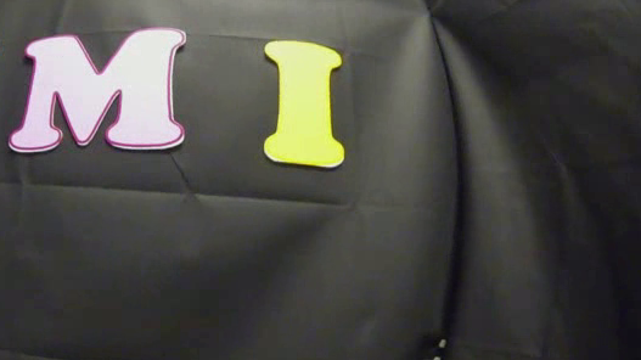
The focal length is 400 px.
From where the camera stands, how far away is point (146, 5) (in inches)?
30.69

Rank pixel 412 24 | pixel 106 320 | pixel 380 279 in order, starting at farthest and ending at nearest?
pixel 412 24 → pixel 380 279 → pixel 106 320

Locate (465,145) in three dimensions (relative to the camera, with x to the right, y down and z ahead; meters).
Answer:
(0.322, -0.093, 0.835)

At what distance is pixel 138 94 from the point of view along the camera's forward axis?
712 millimetres

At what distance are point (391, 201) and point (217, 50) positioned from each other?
49.0 cm

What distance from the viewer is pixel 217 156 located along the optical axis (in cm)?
71.4

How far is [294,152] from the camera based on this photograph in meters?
0.752

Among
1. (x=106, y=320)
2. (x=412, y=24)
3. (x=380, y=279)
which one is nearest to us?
(x=106, y=320)

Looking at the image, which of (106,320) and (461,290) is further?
(461,290)

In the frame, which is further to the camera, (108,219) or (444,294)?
(444,294)

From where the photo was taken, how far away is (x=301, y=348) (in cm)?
66.0

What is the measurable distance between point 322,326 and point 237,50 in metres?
0.645

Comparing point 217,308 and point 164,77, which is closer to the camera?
point 217,308

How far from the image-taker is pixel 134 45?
0.740 m

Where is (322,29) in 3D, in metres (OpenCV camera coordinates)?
(0.030, -0.390, 0.859)

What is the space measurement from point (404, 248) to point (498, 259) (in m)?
0.193

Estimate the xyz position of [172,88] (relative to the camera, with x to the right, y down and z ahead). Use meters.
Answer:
(-0.277, -0.215, 0.731)

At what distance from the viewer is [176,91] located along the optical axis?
731mm

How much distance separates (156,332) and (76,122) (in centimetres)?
49.3

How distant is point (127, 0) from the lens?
2.540ft

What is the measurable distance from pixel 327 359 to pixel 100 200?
54.2 centimetres

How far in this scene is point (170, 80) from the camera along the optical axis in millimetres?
735

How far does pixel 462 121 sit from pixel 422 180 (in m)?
0.192
